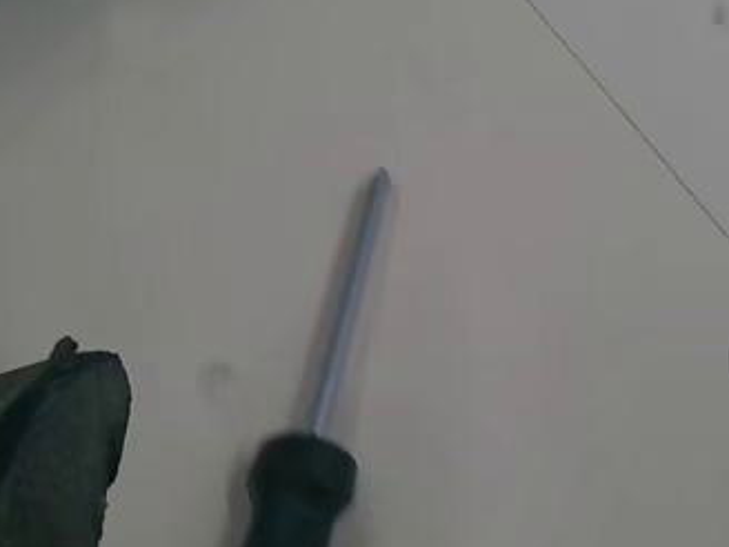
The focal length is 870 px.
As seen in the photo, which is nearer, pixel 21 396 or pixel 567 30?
pixel 21 396

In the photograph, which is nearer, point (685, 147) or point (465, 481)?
point (465, 481)

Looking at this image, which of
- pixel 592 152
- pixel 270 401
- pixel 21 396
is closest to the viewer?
pixel 21 396

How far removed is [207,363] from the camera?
0.564ft

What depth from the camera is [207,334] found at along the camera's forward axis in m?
0.175

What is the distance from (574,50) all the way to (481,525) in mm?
146

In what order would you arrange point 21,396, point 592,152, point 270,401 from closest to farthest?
1. point 21,396
2. point 270,401
3. point 592,152

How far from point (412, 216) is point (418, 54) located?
52 mm

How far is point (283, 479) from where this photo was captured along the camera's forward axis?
156mm

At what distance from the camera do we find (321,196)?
0.198m

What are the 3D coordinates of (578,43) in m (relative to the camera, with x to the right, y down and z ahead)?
(0.063, -0.068, 0.256)

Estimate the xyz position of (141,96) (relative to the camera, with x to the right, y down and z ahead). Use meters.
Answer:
(-0.050, -0.039, 0.194)

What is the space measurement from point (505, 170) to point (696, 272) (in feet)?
0.193

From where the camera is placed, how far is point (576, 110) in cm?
24.3

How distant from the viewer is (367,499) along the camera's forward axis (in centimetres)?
17.0

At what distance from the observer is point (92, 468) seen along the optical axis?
87mm

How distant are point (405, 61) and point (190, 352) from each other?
10.1 cm

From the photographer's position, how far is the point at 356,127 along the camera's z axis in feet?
0.693

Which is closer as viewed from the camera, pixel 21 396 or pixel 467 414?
pixel 21 396

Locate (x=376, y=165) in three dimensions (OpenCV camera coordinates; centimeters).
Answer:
(0.3, -2.6, 20.8)

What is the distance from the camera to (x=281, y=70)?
21.1 centimetres

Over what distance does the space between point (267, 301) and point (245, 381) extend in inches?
0.72

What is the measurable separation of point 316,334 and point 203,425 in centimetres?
3.1
